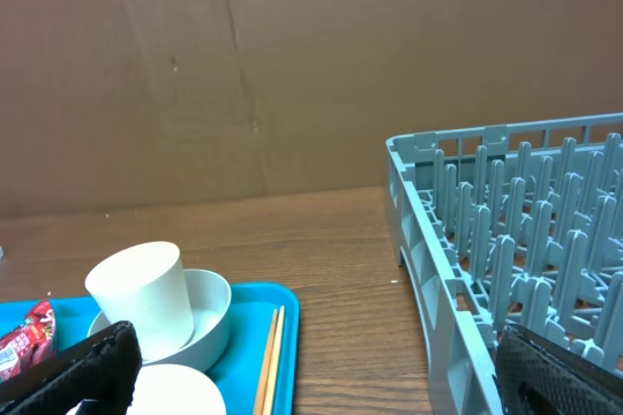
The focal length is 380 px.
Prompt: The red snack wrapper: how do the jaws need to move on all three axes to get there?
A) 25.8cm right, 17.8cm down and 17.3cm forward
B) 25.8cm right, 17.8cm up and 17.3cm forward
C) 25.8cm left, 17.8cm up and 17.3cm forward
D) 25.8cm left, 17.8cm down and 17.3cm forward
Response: D

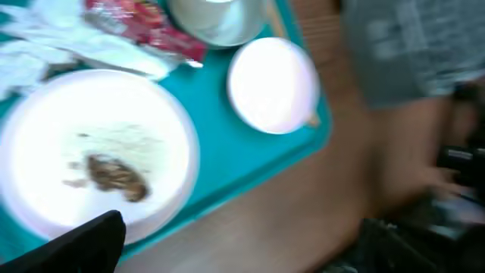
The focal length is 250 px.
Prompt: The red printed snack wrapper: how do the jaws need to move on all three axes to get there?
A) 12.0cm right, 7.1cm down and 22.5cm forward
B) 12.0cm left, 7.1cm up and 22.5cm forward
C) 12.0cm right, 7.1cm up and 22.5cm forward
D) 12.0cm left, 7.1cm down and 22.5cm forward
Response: B

